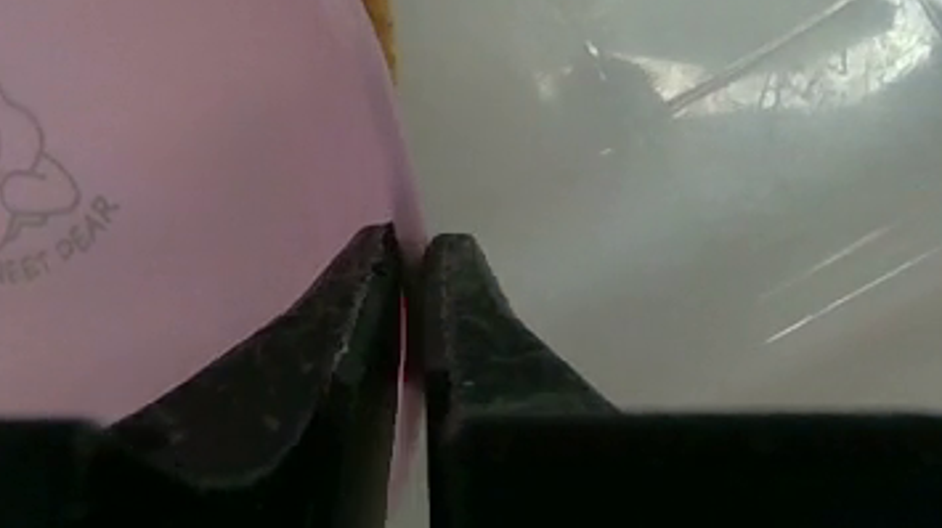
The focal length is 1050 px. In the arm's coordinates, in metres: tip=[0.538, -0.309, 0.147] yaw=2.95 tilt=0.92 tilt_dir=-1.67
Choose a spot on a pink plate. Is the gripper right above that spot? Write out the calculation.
Pink plate: pixel (9, 112)
Going straight down, the gripper lands at: (415, 254)
Gap right in the image ≈ -0.074 m
Gap up in the image ≈ 0.021 m
Image right, in the arm's axes = (cos(yaw), sin(yaw)) = (cos(2.95), sin(2.95)) = (-0.982, 0.190)
Image up, in the arm's axes = (-sin(yaw), cos(yaw)) = (-0.190, -0.982)
Move = gap right * image right + gap up * image up = -0.074 * (-0.982, 0.190) + 0.021 * (-0.190, -0.982) = (0.069, -0.035) m
Target = tip + move = (0.538, -0.309) + (0.069, -0.035) = (0.607, -0.344) m
Distance to move = sqrt(0.069^2 + (-0.035)^2) = 0.077 m
Lined up (within 0.02 m)? 0.077 >= 0.02, so no
